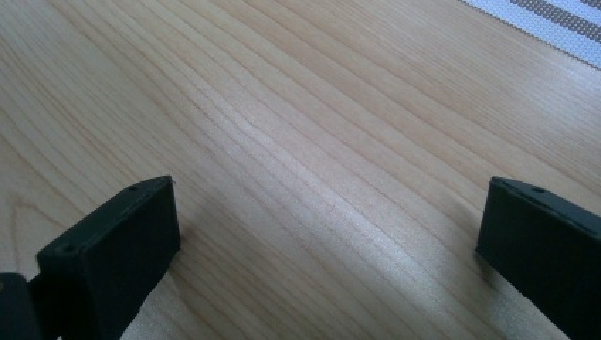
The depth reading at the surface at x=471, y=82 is 127 mm.
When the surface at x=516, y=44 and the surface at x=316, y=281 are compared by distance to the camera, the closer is the surface at x=316, y=281.
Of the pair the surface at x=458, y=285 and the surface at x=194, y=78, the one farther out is the surface at x=194, y=78.
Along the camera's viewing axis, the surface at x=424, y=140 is 115 mm out.
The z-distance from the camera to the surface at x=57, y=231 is 100 mm.
